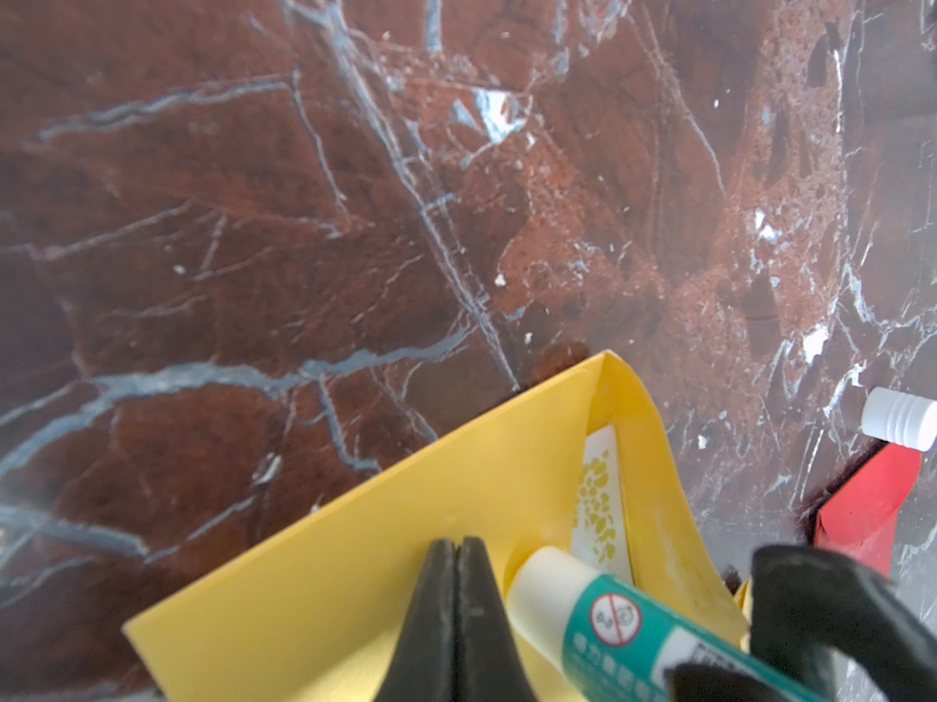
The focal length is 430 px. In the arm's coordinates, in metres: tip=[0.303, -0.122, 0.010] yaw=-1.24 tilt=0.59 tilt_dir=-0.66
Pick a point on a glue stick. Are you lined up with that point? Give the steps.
Glue stick: at (606, 620)
Going straight down, the gripper lands at: (446, 547)
Error right in the picture ~ 0.021 m
Error up in the picture ~ -0.004 m
Picture right, in the arm's axes = (cos(yaw), sin(yaw)) = (cos(-1.24), sin(-1.24)) = (0.325, -0.946)
Picture up, in the arm's axes = (-sin(yaw), cos(yaw)) = (0.946, 0.325)
Move = error right * picture right + error up * picture up = 0.021 * (0.325, -0.946) + (-0.004) * (0.946, 0.325) = (0.003, -0.021) m
Goal = tip + move = (0.303, -0.122) + (0.003, -0.021) = (0.306, -0.143) m
Distance to move = sqrt(0.003**2 + (-0.021)**2) = 0.021 m
Lined up (within 0.02 m)? 0.021 >= 0.02, so no
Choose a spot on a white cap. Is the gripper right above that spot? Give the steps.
White cap: at (901, 418)
Going straight down, the gripper lands at: (446, 547)
Error right in the picture ~ 0.237 m
Error up in the picture ~ -0.012 m (as if seen from straight overhead; perspective puts the point's pixel above the landing spot)
Picture right, in the arm's axes = (cos(yaw), sin(yaw)) = (cos(-1.24), sin(-1.24)) = (0.325, -0.946)
Picture up, in the arm's axes = (-sin(yaw), cos(yaw)) = (0.946, 0.325)
Move = error right * picture right + error up * picture up = 0.237 * (0.325, -0.946) + (-0.012) * (0.946, 0.325) = (0.066, -0.228) m
Goal = tip + move = (0.303, -0.122) + (0.066, -0.228) = (0.369, -0.350) m
Distance to move = sqrt(0.066**2 + (-0.228)**2) = 0.237 m
Lined up (within 0.02 m)? 0.237 >= 0.02, so no
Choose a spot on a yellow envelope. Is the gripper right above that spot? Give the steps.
Yellow envelope: at (377, 534)
Going straight down, the gripper lands at: (446, 547)
Error right in the picture ~ -0.016 m
Error up in the picture ~ 0.010 m
Picture right, in the arm's axes = (cos(yaw), sin(yaw)) = (cos(-1.24), sin(-1.24)) = (0.325, -0.946)
Picture up, in the arm's axes = (-sin(yaw), cos(yaw)) = (0.946, 0.325)
Move = error right * picture right + error up * picture up = -0.016 * (0.325, -0.946) + 0.010 * (0.946, 0.325) = (0.004, 0.018) m
Goal = tip + move = (0.303, -0.122) + (0.004, 0.018) = (0.307, -0.104) m
Distance to move = sqrt(0.004**2 + 0.018**2) = 0.018 m
Lined up (within 0.02 m)? 0.018 < 0.02, so yes
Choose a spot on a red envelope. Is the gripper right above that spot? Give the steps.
Red envelope: at (859, 507)
Going straight down, the gripper lands at: (446, 547)
Error right in the picture ~ 0.230 m
Error up in the picture ~ -0.057 m (as if seen from straight overhead; perspective puts the point's pixel above the landing spot)
Picture right, in the arm's axes = (cos(yaw), sin(yaw)) = (cos(-1.24), sin(-1.24)) = (0.325, -0.946)
Picture up, in the arm's axes = (-sin(yaw), cos(yaw)) = (0.946, 0.325)
Move = error right * picture right + error up * picture up = 0.230 * (0.325, -0.946) + (-0.057) * (0.946, 0.325) = (0.021, -0.236) m
Goal = tip + move = (0.303, -0.122) + (0.021, -0.236) = (0.324, -0.358) m
Distance to move = sqrt(0.021**2 + (-0.236)**2) = 0.237 m
Lined up (within 0.02 m)? 0.237 >= 0.02, so no
